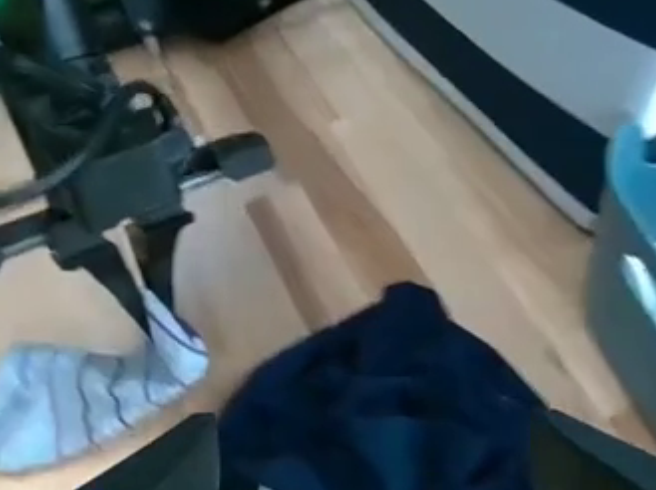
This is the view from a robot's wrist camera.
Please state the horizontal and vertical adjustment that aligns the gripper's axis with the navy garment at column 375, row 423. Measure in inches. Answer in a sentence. To line the gripper up with the navy garment at column 375, row 423 in its own frame, it should move 1 inch right and 4 inches down.
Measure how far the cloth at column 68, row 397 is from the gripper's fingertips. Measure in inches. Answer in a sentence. The cloth at column 68, row 397 sits 12 inches from the gripper's fingertips.
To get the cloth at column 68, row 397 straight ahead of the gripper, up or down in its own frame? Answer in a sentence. In the tool frame, pointing straight at the cloth at column 68, row 397 requires the gripper to move down.
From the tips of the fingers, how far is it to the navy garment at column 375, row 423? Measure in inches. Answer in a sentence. From the end effector fingertips to the navy garment at column 375, row 423 it is 8 inches.
